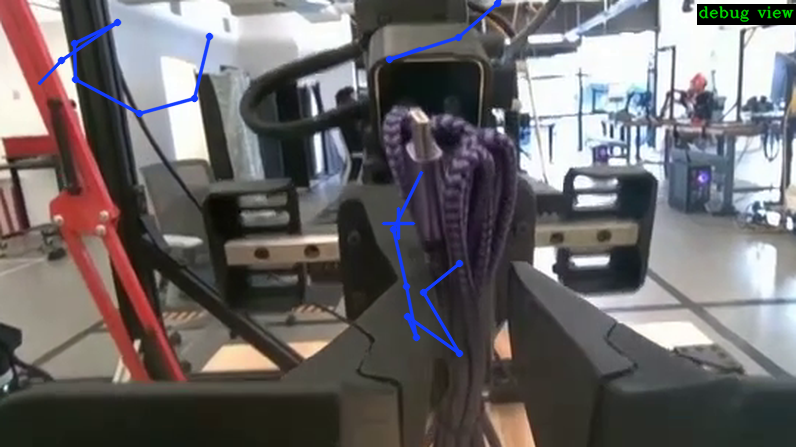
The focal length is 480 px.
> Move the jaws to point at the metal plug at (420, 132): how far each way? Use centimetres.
1.2 cm left; 3.4 cm up.
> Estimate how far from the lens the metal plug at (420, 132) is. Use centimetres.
10.2 cm.
